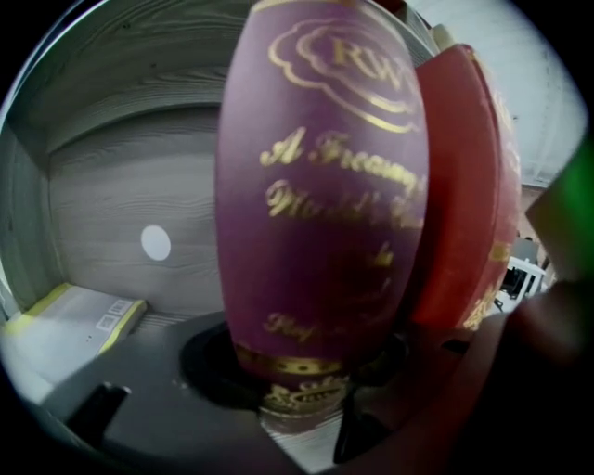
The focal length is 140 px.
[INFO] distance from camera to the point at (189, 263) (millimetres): 157
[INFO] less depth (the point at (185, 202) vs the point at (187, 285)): point at (185, 202)
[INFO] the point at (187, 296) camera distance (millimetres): 165
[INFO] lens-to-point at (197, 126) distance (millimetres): 116
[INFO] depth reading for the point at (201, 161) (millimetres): 132
